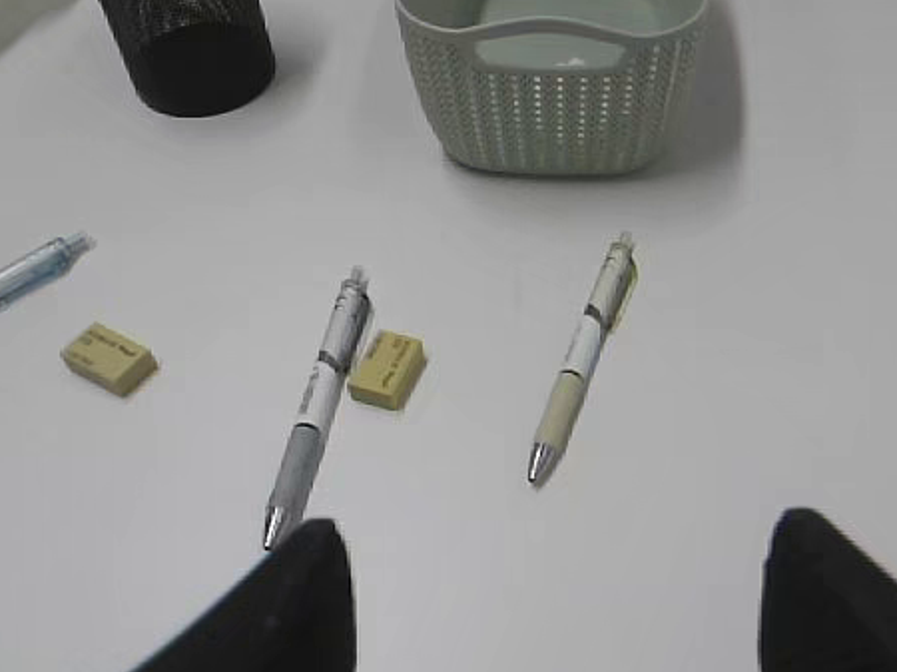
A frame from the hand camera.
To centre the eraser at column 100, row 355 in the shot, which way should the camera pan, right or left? Left.
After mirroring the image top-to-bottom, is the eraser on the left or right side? Left.
